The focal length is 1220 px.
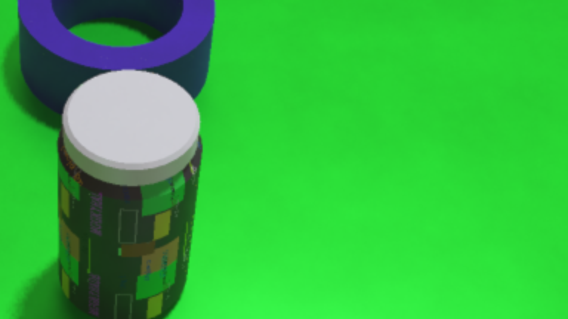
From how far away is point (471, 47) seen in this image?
0.799 m

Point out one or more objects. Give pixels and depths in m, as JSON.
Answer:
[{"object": "jar", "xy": [126, 194], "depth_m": 0.545}]

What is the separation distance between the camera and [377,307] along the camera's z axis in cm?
65.3

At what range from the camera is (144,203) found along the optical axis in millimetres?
549

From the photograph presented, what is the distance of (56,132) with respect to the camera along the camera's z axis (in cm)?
70.5

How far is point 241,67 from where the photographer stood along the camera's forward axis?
29.88 inches

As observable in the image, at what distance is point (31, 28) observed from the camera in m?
0.689

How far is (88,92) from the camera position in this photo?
55.8 cm
